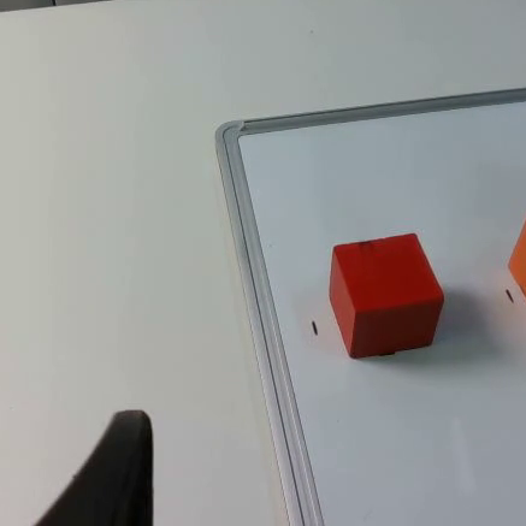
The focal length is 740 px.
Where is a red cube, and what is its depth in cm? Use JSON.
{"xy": [386, 295], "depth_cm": 41.0}
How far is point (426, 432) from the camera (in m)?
0.414
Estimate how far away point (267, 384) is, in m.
0.441
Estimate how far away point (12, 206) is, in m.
0.556
